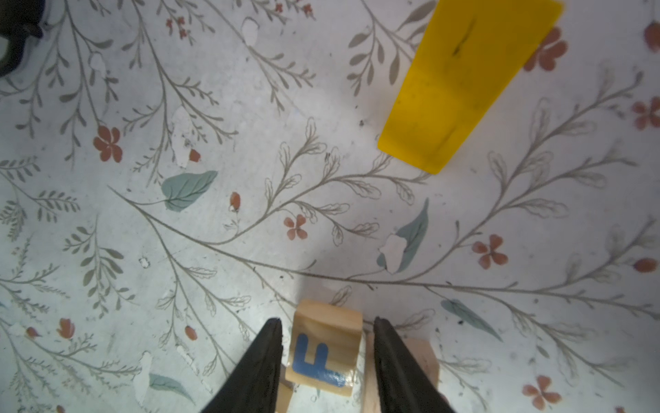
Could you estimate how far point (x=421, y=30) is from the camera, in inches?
3.9
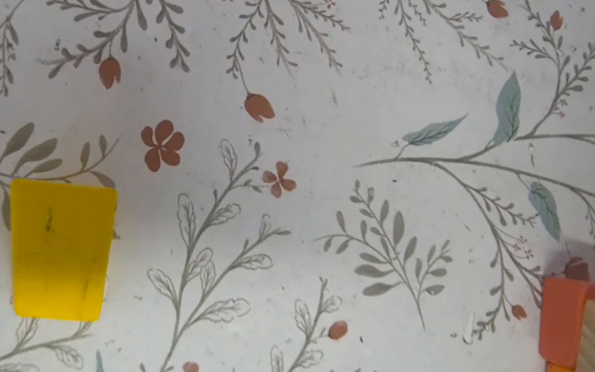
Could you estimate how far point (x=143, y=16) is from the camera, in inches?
6.8
